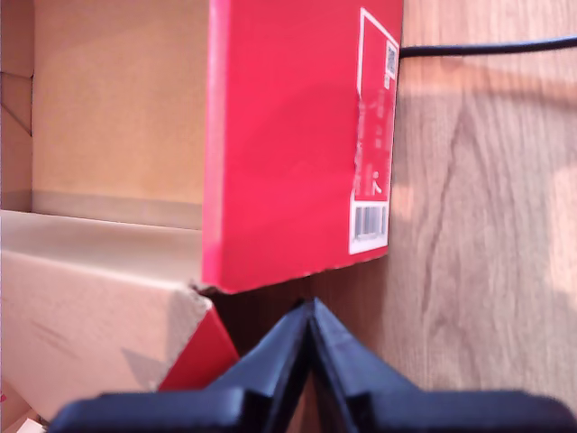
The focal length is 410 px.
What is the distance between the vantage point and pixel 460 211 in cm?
17.5

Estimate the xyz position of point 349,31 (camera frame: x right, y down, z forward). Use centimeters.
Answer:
(1.7, -6.3, 13.4)

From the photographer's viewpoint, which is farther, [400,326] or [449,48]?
[400,326]

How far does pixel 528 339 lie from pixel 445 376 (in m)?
0.039

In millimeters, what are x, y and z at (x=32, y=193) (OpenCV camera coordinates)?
(-236, -28, 365)

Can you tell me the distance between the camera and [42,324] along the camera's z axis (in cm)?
16.4

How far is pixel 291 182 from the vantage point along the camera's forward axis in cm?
11.3

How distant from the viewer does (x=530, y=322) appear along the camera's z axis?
0.532 ft

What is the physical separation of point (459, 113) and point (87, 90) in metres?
0.273

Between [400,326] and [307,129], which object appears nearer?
[307,129]

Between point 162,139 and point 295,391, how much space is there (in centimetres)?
21.3

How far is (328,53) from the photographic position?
0.124m

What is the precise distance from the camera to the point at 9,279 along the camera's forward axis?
169 millimetres

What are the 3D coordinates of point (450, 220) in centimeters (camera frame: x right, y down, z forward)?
(6.6, -0.2, 17.7)

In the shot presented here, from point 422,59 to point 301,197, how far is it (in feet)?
0.347

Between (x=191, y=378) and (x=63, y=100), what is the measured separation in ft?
1.030

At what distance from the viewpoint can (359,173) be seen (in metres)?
0.151

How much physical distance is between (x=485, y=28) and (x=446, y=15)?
0.018 meters

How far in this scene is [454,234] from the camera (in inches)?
6.96

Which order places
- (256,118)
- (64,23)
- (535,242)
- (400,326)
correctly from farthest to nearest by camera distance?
(64,23)
(400,326)
(535,242)
(256,118)

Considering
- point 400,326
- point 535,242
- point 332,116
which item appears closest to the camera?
point 332,116

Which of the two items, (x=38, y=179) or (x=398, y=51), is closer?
(x=398, y=51)

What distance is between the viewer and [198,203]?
25.2cm
